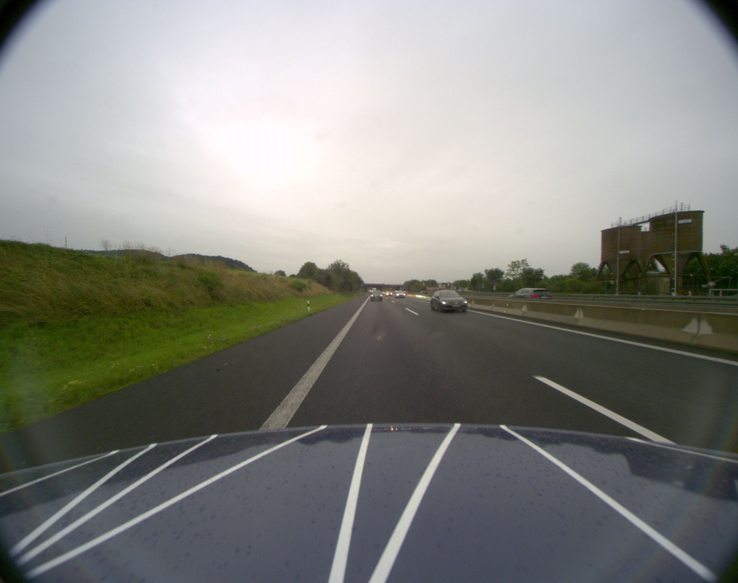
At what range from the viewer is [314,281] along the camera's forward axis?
168ft

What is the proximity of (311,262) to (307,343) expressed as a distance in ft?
153

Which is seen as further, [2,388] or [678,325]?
[678,325]

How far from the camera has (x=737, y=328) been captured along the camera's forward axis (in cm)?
549

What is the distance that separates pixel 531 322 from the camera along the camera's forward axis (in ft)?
39.1

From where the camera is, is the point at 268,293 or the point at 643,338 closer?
the point at 643,338

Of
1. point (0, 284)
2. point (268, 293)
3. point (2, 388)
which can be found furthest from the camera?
point (268, 293)

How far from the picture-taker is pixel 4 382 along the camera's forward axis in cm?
488

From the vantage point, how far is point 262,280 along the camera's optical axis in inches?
1049

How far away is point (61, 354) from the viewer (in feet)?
20.7

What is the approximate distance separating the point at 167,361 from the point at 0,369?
2.75 m

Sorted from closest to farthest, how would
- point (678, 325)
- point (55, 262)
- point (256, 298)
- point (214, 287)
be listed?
1. point (678, 325)
2. point (55, 262)
3. point (214, 287)
4. point (256, 298)

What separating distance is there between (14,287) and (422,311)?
18.0 metres

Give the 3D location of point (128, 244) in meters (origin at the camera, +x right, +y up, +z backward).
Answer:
(-12.13, 2.53, -13.02)

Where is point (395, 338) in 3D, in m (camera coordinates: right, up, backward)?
(0.87, -1.52, -8.93)

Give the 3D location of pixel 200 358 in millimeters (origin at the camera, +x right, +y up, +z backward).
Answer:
(-4496, -1705, -6868)

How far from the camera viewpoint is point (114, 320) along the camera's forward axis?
8649 millimetres

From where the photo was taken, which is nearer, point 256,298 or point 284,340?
point 284,340

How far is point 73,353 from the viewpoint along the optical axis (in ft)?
21.5

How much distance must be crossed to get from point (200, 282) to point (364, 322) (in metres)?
9.84

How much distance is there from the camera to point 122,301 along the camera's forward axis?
9.48 meters

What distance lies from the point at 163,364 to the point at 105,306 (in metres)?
4.90

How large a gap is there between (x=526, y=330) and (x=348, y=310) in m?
14.9
